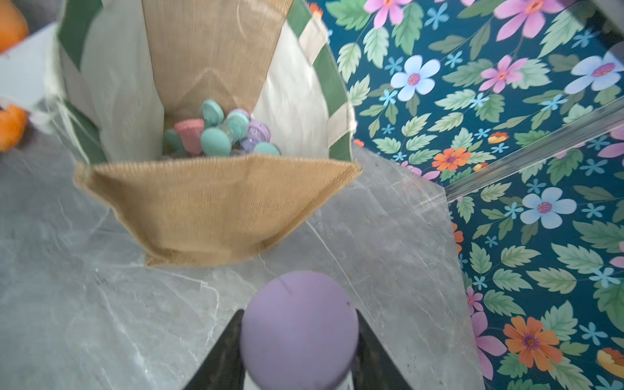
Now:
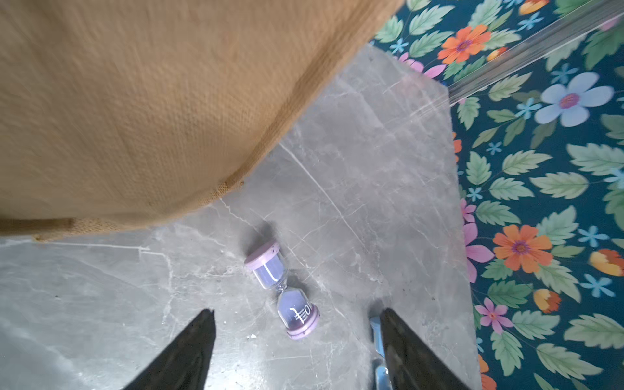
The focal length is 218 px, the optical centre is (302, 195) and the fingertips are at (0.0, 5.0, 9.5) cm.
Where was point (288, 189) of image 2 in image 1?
[308, 254]
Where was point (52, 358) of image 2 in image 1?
[133, 352]
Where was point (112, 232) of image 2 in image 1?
[188, 267]
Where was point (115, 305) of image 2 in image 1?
[178, 322]
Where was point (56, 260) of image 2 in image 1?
[152, 281]
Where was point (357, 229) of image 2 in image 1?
[363, 296]
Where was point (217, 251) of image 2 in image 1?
[251, 294]
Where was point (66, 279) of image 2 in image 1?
[154, 295]
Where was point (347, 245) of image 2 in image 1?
[354, 308]
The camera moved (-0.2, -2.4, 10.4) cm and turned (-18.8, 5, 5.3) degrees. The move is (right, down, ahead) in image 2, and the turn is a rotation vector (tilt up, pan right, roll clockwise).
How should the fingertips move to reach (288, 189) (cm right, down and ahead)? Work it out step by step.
Same point in image 1: (308, 254)
Lens distortion: small
Without the rotation = (308, 254) rotated by (18.8, -5, -5.3) degrees = (291, 181)
Disparity in y = 181 − 189 = -8 px, too small to triangulate
Estimated depth ≈ 30.4 cm
Right of the camera = (x − centre x) × depth ÷ focal length = (288 − 302) × 30.4 ÷ 218 = -2.0 cm
Down from the camera = (y − centre y) × depth ÷ focal length = (189 − 195) × 30.4 ÷ 218 = -0.8 cm
From the fingertips = (right, down, depth) − fingertips = (-2.0, -0.8, 30.4) − (0.0, 5.0, 9.5) = (-2.0, -5.8, 20.9) cm
Would the fingertips close on that exact spot? no
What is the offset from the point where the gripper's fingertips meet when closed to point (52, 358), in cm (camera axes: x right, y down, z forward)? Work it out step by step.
Same point in image 1: (133, 352)
Lens distortion: small
Without the rotation = (133, 352) rotated by (18.8, -5, -5.3) degrees = (144, 281)
Disparity in x = 144 − 52 = 92 px
Pixels from centre = 144 − 302 = -158 px
Depth = (focal length × move right − pixels from centre × move ahead) ÷ disparity = (218 × (-0.2) − (-158) × 10.4) ÷ 92 = (-43.6 − (-1643.2)) ÷ 92 = 1599.6 ÷ 92 = 17.4 cm
Right of the camera ≈ -20.1 cm
Down from the camera ≈ 12.3 cm
From the fingertips = (right, down, depth) − fingertips = (-20.1, 12.3, 17.4) − (0.0, 5.0, 9.5) = (-20.1, 7.3, 7.9) cm
Would the fingertips close on that exact spot? no
